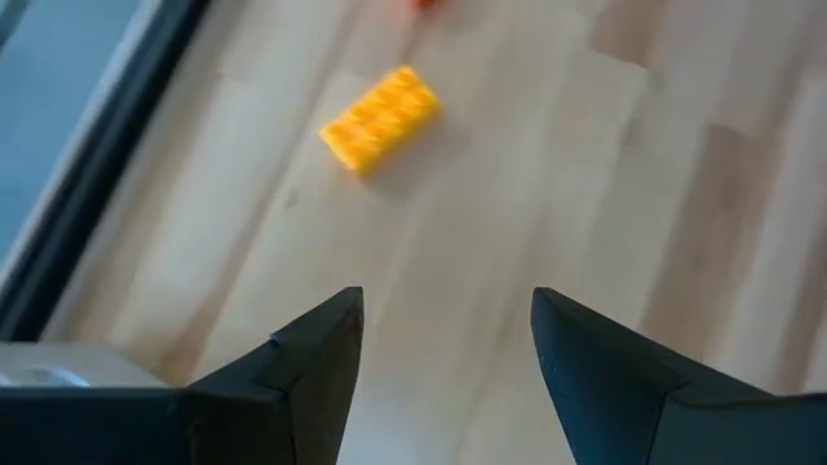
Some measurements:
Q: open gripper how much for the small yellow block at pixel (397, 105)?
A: Roughly 34 mm.
